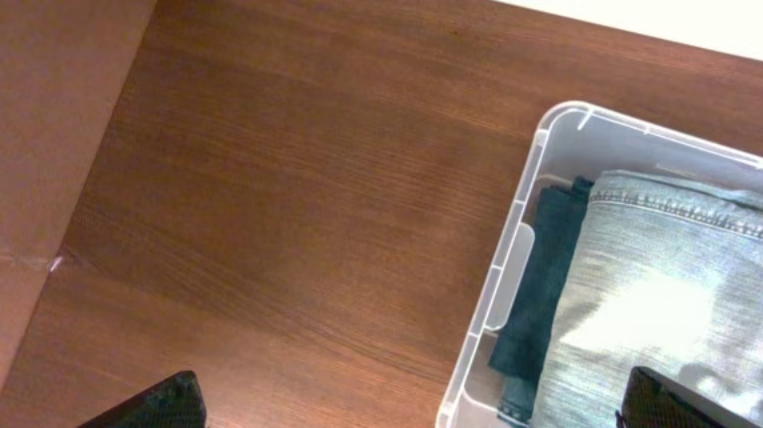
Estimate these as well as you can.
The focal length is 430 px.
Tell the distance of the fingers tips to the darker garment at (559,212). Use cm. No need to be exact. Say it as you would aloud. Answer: thirty-three centimetres
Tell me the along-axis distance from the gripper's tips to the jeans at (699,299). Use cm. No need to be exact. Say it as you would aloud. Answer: twenty centimetres
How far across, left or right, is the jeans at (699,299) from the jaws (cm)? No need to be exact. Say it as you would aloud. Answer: twenty-two centimetres to the right
